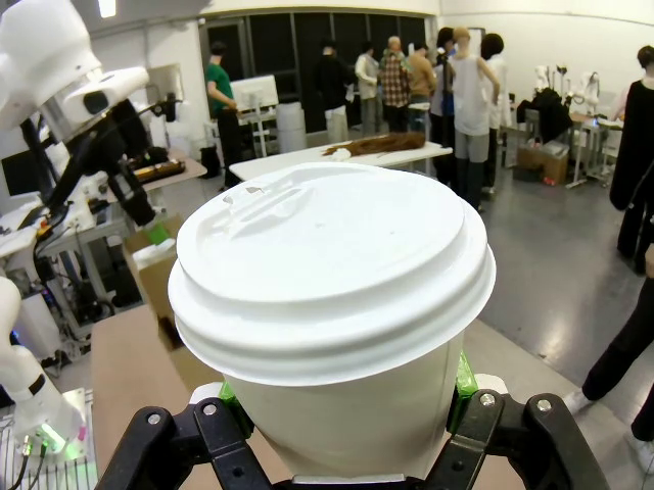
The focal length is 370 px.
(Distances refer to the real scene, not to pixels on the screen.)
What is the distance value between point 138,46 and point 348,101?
3641 mm

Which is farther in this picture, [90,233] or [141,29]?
[141,29]

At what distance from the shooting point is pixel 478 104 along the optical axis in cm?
283.6

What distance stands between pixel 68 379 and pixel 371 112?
16.545 ft

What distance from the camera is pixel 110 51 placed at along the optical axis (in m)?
4.620

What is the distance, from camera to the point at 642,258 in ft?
7.022

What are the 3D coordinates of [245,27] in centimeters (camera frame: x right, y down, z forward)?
(-143.3, -395.6, 560.8)

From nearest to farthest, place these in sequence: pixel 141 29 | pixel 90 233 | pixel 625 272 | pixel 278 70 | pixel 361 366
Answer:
1. pixel 361 366
2. pixel 90 233
3. pixel 625 272
4. pixel 141 29
5. pixel 278 70

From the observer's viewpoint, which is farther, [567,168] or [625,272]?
[567,168]

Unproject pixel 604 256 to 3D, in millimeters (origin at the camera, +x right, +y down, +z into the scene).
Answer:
(2264, 38, 2450)

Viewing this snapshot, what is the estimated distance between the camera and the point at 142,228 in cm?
39.4

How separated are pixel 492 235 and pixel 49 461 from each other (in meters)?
3.212

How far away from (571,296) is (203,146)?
18.425 feet

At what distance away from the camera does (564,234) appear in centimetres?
284.7

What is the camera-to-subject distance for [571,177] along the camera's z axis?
397.6 cm

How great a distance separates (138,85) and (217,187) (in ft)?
14.388

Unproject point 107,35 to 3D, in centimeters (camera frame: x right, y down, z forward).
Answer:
(-350.3, -346.4, 446.9)

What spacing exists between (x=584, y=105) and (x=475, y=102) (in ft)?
7.192

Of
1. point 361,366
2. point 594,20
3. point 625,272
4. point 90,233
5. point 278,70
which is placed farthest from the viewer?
point 278,70

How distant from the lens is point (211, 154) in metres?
5.149

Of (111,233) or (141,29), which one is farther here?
(141,29)

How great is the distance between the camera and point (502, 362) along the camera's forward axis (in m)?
1.732

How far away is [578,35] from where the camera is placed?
3660 mm
